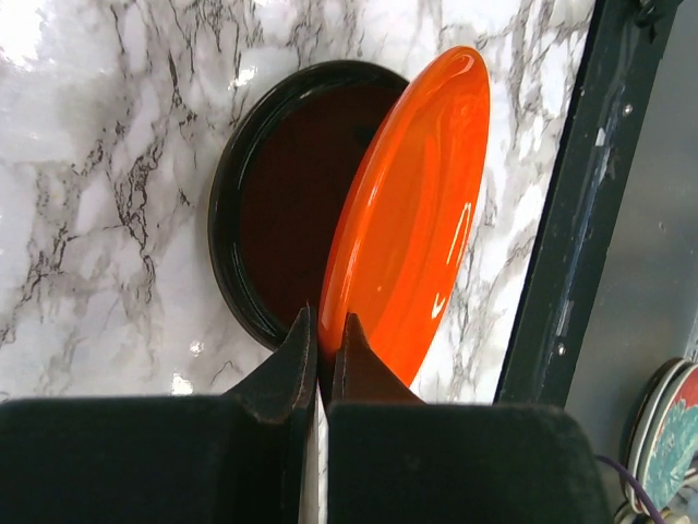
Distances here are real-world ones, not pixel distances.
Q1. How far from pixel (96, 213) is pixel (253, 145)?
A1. approximately 6.8 centimetres

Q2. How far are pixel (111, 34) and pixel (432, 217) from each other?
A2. approximately 14.8 centimetres

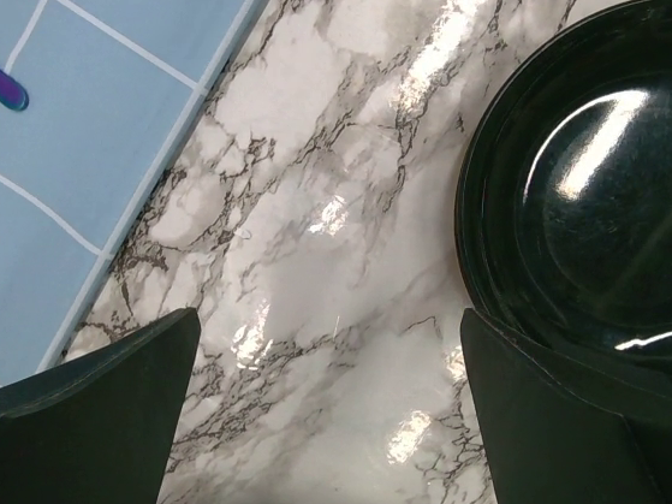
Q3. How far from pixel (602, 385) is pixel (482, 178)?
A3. approximately 10.9 centimetres

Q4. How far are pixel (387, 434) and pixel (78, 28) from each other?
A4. approximately 22.5 centimetres

